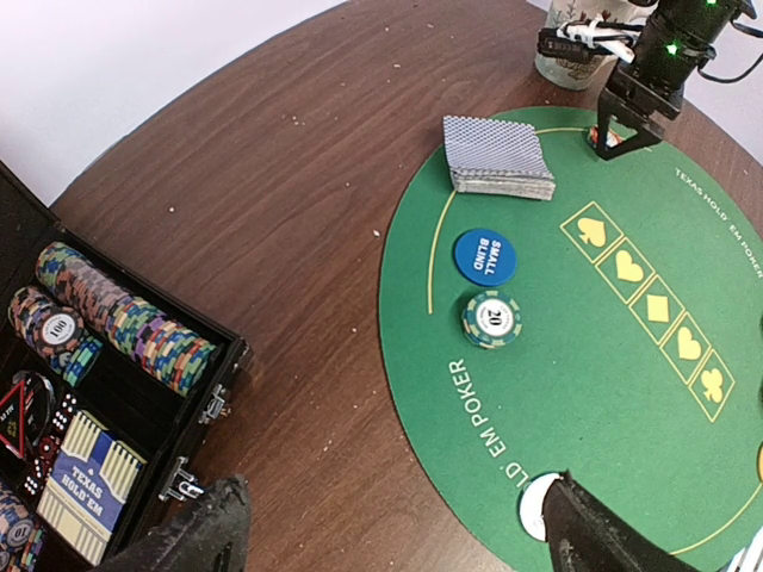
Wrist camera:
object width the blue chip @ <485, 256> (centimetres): 4.9
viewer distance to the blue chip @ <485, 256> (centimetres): 29.8
